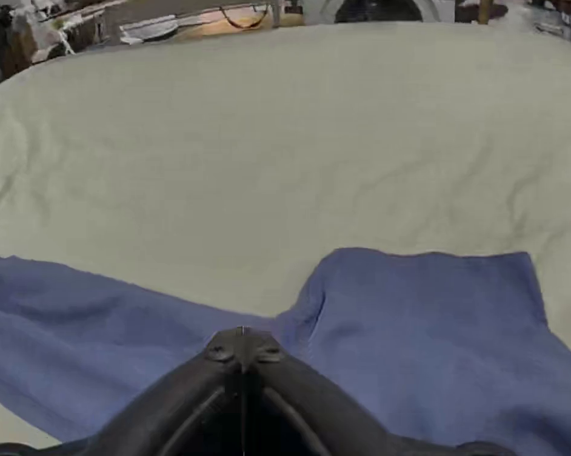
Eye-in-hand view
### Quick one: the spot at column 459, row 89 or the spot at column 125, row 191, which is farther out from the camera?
spot at column 459, row 89

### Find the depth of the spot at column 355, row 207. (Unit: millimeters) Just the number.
301

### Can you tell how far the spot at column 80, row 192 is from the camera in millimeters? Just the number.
351

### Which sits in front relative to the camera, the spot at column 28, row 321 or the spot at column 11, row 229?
spot at column 28, row 321

